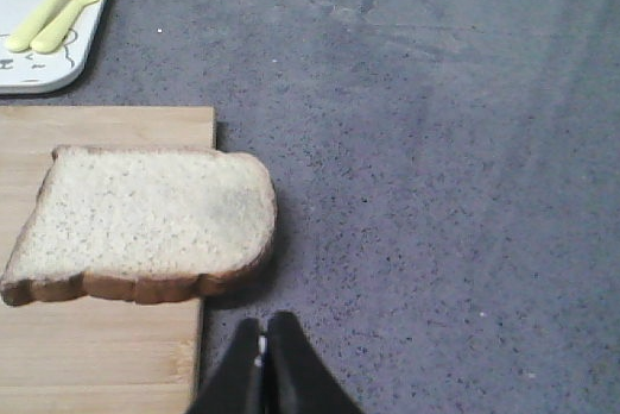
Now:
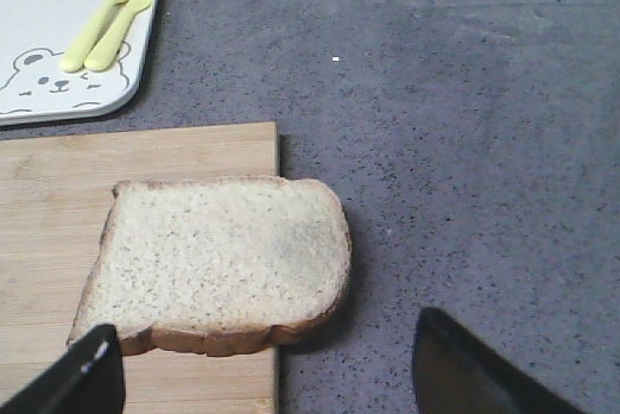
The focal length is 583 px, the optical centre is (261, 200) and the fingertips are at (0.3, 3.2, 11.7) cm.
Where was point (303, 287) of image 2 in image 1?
[230, 243]
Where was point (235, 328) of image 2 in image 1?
[165, 276]
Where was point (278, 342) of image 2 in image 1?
[204, 292]
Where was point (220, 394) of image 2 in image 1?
[145, 336]
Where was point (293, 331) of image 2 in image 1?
[219, 280]
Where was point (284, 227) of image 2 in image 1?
[216, 193]
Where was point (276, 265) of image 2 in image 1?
[206, 224]
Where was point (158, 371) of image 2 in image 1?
[87, 316]
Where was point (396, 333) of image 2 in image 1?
[312, 294]
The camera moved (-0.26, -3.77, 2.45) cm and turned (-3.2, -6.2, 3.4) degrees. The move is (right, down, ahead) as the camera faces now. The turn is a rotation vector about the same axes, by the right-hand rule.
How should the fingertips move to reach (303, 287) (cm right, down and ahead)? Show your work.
Same point in image 1: (230, 243)
Lens distortion: small
Corrected for the turn = (230, 243) rotated by (3.2, 6.2, -3.4) degrees = (295, 210)
Shift in y = 210 − 287 = -77 px
Pixels from centre = 210 − 200 = 10 px
Depth = (focal length × move down − pixels from centre × move ahead) / shift = (583 × (-3.77) − 10 × 2.45) / (-77) = (-2197.91 − 24.5) / (-77) = -2222.41 / (-77) = 28.9 cm
Right of the camera = (x − centre x) × depth / focal length = (303 − 261) × 28.9 / 583 = 2.1 cm
Down from the camera = (y − centre y) × depth / focal length = (287 − 200) × 28.9 / 583 = 4.3 cm
From the fingertips = (right, down, depth) − fingertips = (2.1, 4.3, 28.9) − (0.3, 3.2, 11.7) = (1.8, 1.1, 17.2) cm
If I closed now, would that point be between the fingertips? no
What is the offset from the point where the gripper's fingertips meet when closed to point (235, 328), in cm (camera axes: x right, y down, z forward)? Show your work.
Same point in image 1: (165, 276)
Lens distortion: small
Corrected for the turn = (165, 276) rotated by (3.2, 6.2, -3.4) degrees = (233, 246)
Shift in y = 246 − 328 = -82 px
Pixels from centre = 246 − 200 = 46 px
Depth = (focal length × move down − pixels from centre × move ahead) / shift = (583 × (-3.77) − 46 × 2.45) / (-82) = (-2197.91 − 112.7) / (-82) = -2310.61 / (-82) = 28.2 cm
Right of the camera = (x − centre x) × depth / focal length = (235 − 261) × 28.2 / 583 = -1.3 cm
Down from the camera = (y − centre y) × depth / focal length = (328 − 200) × 28.2 / 583 = 6.2 cm
From the fingertips = (right, down, depth) − fingertips = (-1.3, 6.2, 28.2) − (0.3, 3.2, 11.7) = (-1.6, 3.0, 16.5) cm
If I closed now, would that point be between the fingertips? no
